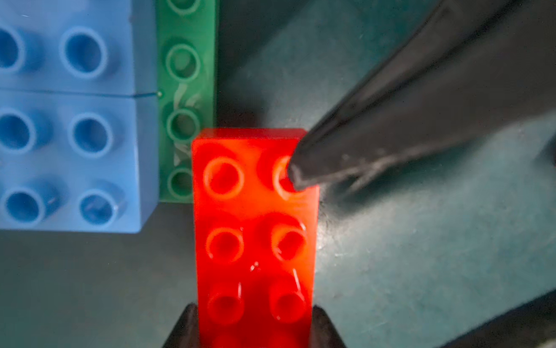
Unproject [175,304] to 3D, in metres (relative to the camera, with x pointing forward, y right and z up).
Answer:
(0.119, -0.044, -0.052)

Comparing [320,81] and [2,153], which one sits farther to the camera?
[320,81]

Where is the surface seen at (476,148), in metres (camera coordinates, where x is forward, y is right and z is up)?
(0.121, 0.080, 0.010)

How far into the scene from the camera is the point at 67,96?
2.54 inches

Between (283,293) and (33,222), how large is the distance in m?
0.069

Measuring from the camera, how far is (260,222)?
0.262 ft

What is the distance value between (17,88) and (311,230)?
83 mm

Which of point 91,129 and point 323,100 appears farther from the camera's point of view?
point 323,100

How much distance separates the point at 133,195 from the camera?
0.072 metres

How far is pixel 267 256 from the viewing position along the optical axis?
85 mm

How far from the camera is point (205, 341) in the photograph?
0.086 metres

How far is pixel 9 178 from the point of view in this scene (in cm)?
6.6

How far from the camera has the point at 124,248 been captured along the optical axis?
0.358 ft

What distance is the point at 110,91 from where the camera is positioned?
66 mm

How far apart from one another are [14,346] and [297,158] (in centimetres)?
14.2

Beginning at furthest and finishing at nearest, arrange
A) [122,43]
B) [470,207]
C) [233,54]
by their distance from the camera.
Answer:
[470,207]
[233,54]
[122,43]

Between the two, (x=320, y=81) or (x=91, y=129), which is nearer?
(x=91, y=129)

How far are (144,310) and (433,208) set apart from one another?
0.423 feet

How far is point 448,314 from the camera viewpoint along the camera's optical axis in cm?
14.4

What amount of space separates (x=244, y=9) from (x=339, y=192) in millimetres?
73

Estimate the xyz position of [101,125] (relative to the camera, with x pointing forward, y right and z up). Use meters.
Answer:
(0.068, -0.045, 0.012)

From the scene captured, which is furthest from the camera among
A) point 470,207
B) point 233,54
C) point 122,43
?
point 470,207
